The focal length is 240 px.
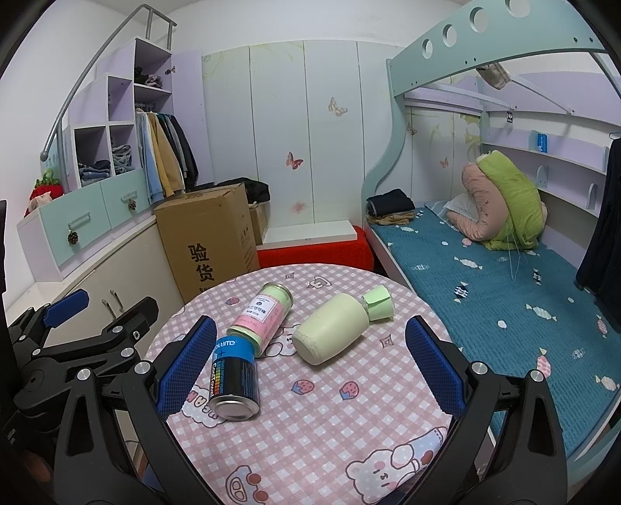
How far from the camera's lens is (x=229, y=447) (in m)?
0.219

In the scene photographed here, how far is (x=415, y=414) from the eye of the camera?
24.2 centimetres

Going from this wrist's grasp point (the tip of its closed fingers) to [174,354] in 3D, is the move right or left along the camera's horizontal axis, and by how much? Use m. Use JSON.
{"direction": "left", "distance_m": 0.056}

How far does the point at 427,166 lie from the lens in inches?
68.05

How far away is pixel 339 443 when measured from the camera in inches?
8.87

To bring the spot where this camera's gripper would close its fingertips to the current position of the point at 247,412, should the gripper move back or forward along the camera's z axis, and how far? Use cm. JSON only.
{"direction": "forward", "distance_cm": 12.0}

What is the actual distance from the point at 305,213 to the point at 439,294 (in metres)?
1.260

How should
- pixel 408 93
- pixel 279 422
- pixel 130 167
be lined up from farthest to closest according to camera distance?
pixel 408 93
pixel 130 167
pixel 279 422

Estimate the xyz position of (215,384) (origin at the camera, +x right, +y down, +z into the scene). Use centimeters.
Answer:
(-12.1, 17.0, 25.3)

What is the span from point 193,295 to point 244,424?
122.7cm

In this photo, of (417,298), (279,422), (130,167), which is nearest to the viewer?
(279,422)

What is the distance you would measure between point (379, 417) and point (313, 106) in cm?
181.7

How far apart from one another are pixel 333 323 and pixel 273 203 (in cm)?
161.6

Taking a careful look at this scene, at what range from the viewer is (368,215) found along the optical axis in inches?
67.96

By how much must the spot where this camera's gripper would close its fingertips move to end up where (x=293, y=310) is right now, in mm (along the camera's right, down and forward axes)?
(-37, 86, 354)

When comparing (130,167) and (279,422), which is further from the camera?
(130,167)

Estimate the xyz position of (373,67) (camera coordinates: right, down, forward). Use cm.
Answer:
(48.2, -140.8, 138.2)

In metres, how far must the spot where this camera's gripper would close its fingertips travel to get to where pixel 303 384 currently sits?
0.250

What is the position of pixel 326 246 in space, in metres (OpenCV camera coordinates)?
(0.102, -0.034, 1.578)

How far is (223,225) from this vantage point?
3.673ft

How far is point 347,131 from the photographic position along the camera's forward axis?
162.2 cm

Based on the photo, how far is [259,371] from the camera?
0.345m

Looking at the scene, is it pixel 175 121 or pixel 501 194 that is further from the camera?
pixel 175 121

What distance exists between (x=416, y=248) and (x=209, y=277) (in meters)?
1.191

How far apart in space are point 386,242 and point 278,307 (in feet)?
3.796

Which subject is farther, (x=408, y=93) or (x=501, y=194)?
(x=408, y=93)

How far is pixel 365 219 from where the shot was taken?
1.853 meters
